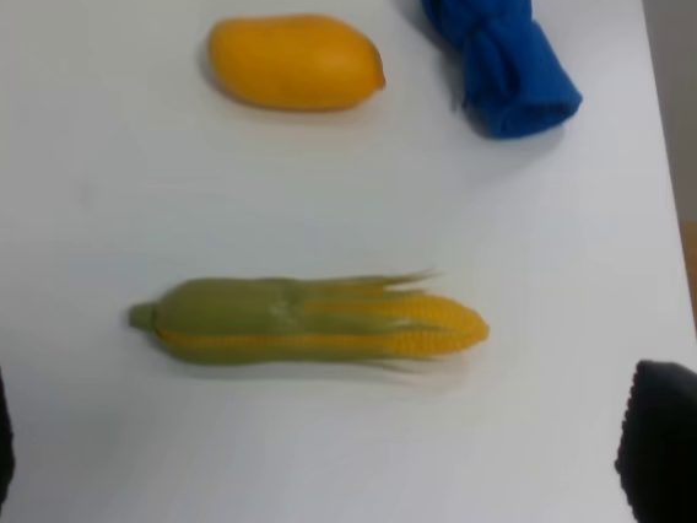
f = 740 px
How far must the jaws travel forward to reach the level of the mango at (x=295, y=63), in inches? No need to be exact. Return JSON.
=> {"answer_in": 15}
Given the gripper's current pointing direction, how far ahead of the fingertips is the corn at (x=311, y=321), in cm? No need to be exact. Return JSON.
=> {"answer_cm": 26}
